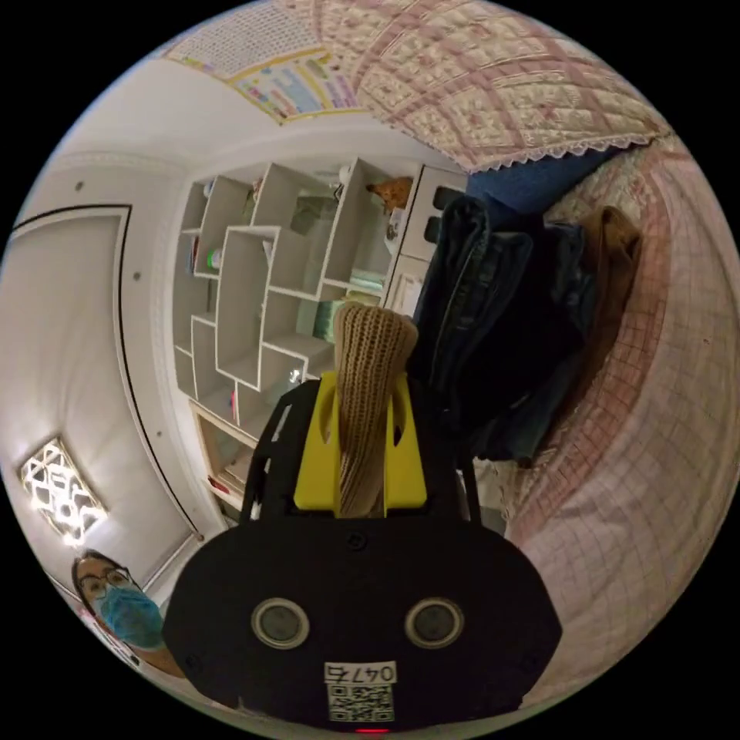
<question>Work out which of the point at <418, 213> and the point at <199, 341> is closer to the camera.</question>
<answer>the point at <418, 213></answer>
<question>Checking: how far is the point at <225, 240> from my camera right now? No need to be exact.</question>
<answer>43 in</answer>
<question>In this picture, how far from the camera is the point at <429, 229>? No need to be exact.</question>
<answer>36 in</answer>
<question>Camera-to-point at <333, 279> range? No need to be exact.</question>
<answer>47 in</answer>
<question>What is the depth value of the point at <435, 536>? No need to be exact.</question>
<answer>2 in</answer>
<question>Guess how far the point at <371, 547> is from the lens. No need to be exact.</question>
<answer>2 in</answer>
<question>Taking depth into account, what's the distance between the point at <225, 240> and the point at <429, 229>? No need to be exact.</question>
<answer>51 in</answer>
